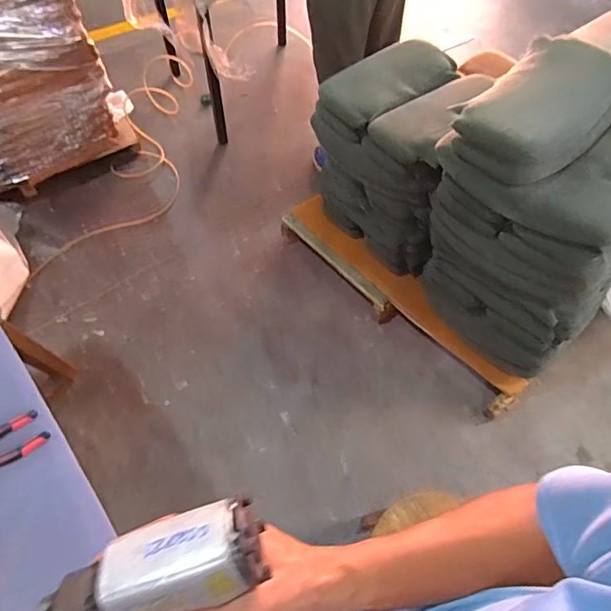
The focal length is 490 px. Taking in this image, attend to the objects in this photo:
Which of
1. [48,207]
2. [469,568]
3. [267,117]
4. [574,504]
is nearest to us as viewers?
[574,504]

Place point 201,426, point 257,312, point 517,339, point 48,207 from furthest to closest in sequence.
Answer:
point 48,207, point 257,312, point 201,426, point 517,339

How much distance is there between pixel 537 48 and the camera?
46.09 inches

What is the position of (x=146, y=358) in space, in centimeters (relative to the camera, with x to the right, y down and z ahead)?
(-52.1, 17.2, 163.1)

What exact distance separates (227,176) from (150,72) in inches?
31.52

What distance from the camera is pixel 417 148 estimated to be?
3.992 ft

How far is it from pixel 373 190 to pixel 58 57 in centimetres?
120.3

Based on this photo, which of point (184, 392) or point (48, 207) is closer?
point (184, 392)

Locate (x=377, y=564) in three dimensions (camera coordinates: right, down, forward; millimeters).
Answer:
(50, 181, 347)

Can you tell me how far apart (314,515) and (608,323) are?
1152 mm

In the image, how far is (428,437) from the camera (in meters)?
1.49

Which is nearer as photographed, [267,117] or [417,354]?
[417,354]

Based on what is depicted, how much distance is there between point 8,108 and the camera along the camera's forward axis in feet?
5.62

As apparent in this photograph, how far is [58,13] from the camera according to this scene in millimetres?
1625

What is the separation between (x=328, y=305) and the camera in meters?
1.78

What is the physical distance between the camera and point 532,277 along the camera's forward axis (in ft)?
3.80

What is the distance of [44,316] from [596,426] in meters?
1.84

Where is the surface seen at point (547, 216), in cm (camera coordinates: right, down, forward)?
(50.7, -18.7, 100.0)

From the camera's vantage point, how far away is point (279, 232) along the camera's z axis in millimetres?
1930

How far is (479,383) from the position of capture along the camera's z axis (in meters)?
1.52

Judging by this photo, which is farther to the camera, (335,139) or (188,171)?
(188,171)

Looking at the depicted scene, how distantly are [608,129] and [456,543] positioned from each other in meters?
1.14

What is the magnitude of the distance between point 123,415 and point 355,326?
31.88 inches
